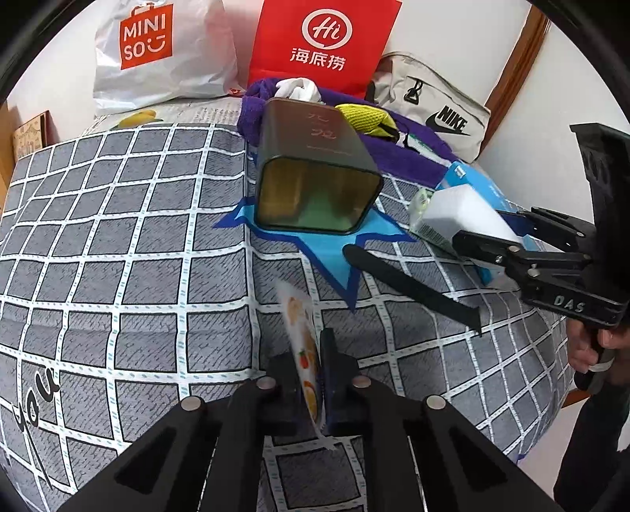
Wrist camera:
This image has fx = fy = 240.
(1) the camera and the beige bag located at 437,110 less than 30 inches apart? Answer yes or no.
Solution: yes
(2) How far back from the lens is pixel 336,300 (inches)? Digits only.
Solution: 5.9
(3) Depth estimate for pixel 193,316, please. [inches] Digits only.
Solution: 4.7
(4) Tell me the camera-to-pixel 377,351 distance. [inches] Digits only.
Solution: 5.4
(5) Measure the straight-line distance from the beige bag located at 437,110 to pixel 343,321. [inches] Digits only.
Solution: 19.6
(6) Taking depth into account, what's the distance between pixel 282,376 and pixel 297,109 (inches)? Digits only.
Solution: 7.7
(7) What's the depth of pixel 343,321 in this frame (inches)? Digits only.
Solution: 5.6
